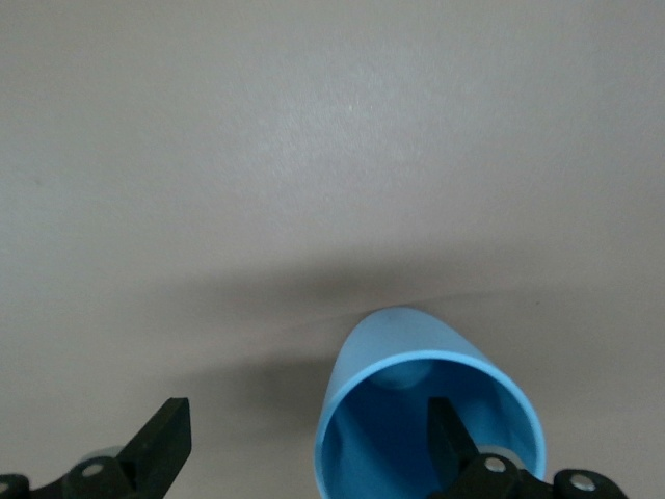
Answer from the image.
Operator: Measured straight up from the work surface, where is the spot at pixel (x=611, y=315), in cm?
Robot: 0.0cm
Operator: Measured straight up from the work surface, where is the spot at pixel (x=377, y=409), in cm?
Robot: 1.9cm
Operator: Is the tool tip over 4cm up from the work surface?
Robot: Yep
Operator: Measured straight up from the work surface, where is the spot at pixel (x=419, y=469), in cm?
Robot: 5.3cm
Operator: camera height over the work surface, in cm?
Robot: 21.0cm
